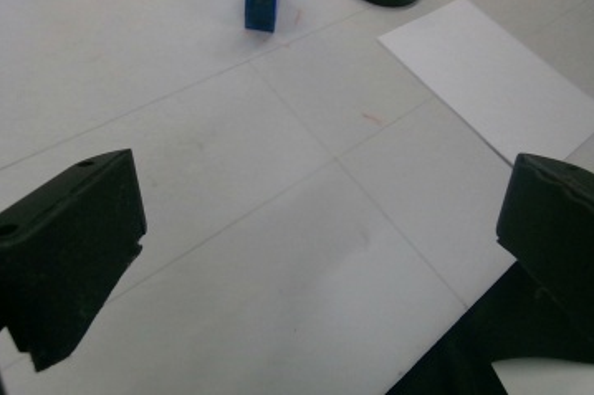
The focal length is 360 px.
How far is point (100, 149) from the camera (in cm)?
19.4
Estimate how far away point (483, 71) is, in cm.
26.4
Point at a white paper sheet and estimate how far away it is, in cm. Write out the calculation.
Pixel: (528, 111)
Edge pixels: (412, 21), (574, 149)
Span in pixels = √((574 - 412)² + (149 - 21)²) = 206 px
Real span ≈ 14.8 cm
Depth = focal length · real span / span in pixels = 360 · 14.8 / 206 = 25.9 cm
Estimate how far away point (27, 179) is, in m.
0.181
